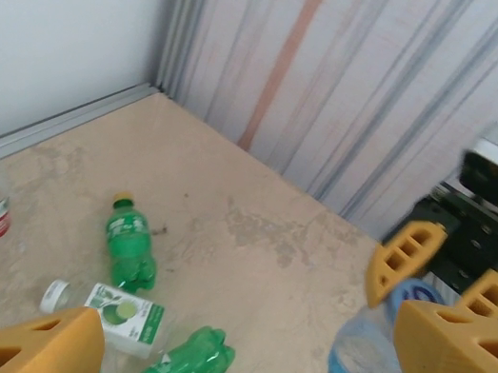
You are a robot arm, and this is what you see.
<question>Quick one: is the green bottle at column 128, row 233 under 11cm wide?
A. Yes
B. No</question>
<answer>A</answer>
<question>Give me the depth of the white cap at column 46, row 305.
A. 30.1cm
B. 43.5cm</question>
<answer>B</answer>
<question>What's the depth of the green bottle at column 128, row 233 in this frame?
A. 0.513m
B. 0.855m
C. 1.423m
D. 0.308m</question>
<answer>A</answer>
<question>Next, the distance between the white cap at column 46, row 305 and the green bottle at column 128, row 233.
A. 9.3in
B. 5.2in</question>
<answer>B</answer>
